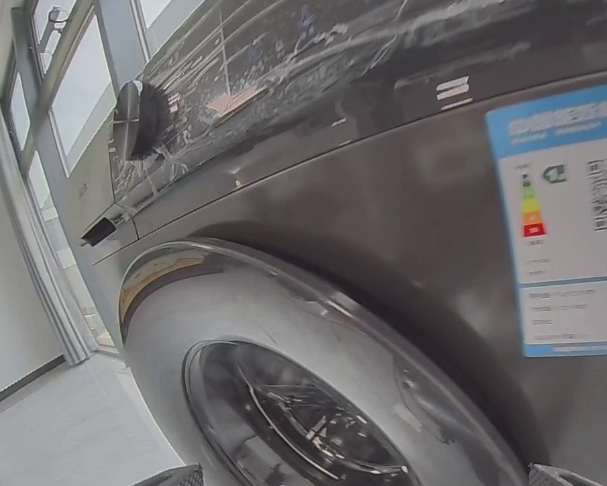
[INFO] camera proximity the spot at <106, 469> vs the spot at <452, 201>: the spot at <452, 201>
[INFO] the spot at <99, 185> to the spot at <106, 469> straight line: 54.8 inches
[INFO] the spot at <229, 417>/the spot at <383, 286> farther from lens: the spot at <229, 417>
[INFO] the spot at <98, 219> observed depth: 14.2 inches
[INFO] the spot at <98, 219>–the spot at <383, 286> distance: 12.9 inches
